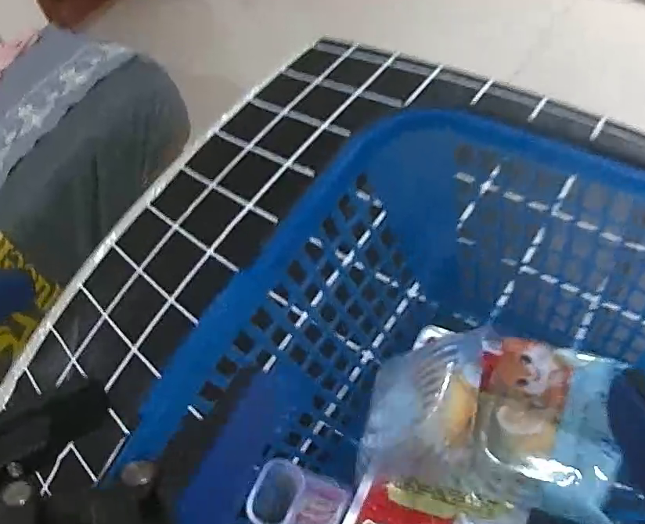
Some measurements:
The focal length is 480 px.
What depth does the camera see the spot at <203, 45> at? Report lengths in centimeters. Approximately 152.6 centimeters
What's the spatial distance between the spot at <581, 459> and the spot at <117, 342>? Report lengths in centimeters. Approximately 31.8 centimeters
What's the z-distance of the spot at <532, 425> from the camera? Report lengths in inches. Approximately 7.4 inches
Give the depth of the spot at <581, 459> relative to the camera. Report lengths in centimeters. Approximately 17.2 centimeters
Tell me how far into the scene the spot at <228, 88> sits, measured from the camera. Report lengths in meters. Approximately 1.306 meters
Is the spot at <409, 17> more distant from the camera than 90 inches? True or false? False
